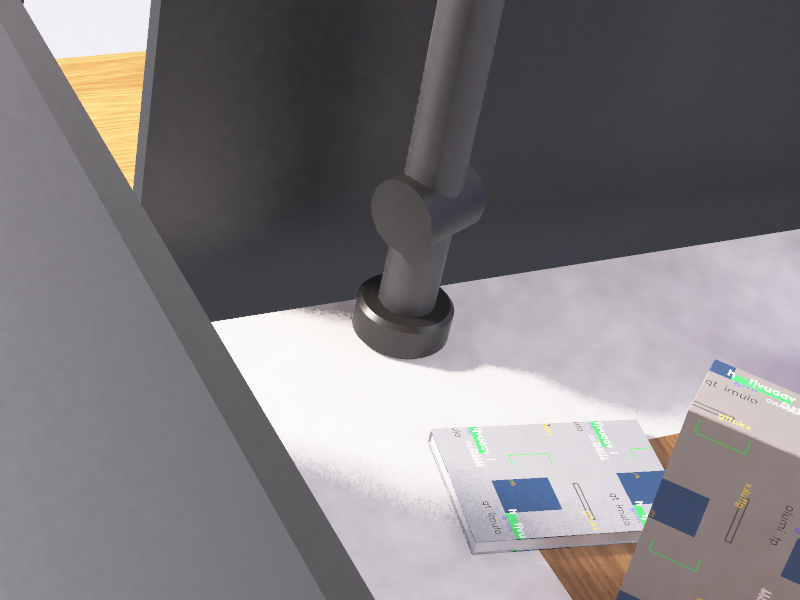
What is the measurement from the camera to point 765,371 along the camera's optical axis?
4.679 ft

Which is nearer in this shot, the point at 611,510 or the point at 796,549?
the point at 796,549

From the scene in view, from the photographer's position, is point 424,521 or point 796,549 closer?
point 796,549

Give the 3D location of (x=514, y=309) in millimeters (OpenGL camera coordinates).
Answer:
(103, -9, -1432)

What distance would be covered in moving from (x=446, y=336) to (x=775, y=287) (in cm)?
37.1

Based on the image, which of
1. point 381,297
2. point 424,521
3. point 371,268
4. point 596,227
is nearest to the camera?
point 424,521

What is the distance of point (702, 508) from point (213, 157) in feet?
1.686

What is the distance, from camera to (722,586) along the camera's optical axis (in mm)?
1071

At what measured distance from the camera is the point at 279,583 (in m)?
0.703

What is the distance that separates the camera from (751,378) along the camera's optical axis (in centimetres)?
105.0

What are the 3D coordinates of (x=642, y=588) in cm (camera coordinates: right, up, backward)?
(16.8, -19.9, -110.2)

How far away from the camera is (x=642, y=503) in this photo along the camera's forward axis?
4.054 ft

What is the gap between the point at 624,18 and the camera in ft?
4.702

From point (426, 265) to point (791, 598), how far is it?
0.414 m

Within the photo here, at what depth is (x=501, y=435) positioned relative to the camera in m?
1.270

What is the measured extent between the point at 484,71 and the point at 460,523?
34.2 cm

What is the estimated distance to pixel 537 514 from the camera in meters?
1.205
